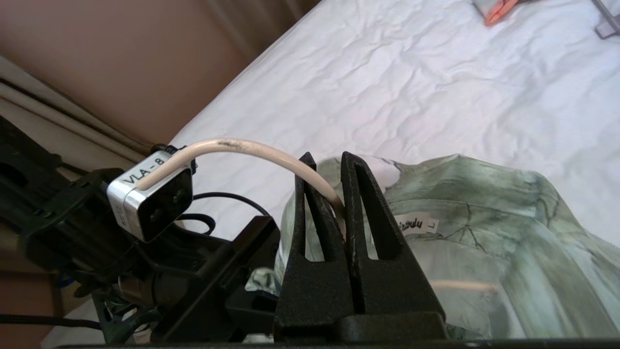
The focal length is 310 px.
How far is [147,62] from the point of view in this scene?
1429 mm

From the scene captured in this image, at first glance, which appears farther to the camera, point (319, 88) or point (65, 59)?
point (65, 59)

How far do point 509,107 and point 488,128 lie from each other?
53mm

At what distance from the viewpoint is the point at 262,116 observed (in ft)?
2.61

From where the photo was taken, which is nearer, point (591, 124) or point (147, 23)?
point (591, 124)

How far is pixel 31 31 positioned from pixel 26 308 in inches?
51.84

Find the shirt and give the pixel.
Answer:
[484, 218]

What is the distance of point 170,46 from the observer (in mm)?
1435

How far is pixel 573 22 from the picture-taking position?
562 mm

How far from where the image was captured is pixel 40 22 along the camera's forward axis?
115.0 cm

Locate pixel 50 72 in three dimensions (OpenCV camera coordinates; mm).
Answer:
(-1058, -419, 1257)

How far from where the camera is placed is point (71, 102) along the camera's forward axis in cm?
135.7

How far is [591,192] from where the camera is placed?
44.5 cm

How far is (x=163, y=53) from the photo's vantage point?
56.59 inches

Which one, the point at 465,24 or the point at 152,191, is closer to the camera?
the point at 152,191

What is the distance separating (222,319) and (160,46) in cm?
152.0

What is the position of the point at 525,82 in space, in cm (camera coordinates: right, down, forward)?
(38.7, -16.8, 55.3)

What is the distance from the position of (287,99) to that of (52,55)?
110.1 cm
